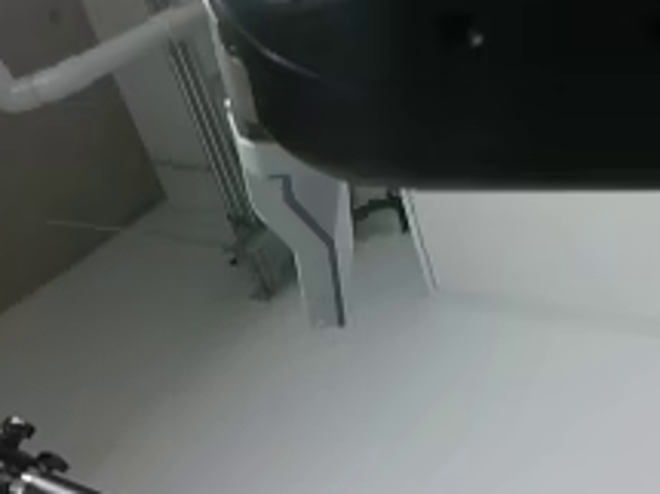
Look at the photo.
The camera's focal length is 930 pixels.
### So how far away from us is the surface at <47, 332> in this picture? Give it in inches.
93.7 in

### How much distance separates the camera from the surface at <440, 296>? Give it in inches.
79.6 in

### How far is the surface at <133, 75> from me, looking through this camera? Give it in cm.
273.6 cm

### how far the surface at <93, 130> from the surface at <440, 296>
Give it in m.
1.251 m

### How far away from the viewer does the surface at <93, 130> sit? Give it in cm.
276.1 cm

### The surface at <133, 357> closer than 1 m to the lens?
nope

